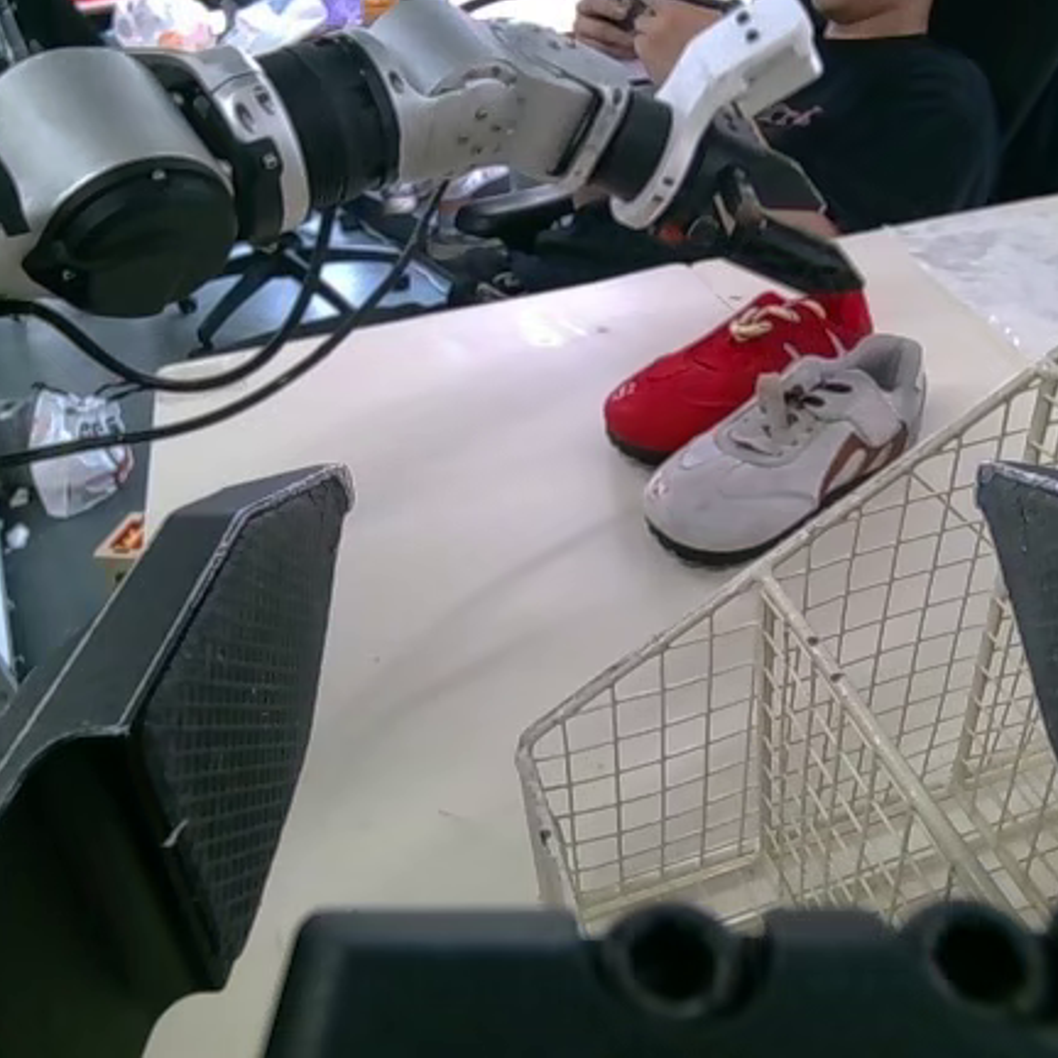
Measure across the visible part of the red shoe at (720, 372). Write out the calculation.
Real size ≈ 15.8 cm
Opposite edges: (611, 439), (856, 291)
Size in pixels = √((856 − 611)² + (439 − 291)²) = 286 px
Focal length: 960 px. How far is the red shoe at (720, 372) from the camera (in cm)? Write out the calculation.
Depth = focal length × real size ÷ size in pixels = 960 × 15.8 ÷ 286 = 53.0 cm
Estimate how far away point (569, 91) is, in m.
0.386
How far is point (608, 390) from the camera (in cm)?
58.6
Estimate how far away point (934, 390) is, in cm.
55.6
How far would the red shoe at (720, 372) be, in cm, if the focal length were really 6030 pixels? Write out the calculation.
Depth = focal length × real size ÷ size in pixels = 6030 × 15.8 ÷ 286 = 333.1 cm
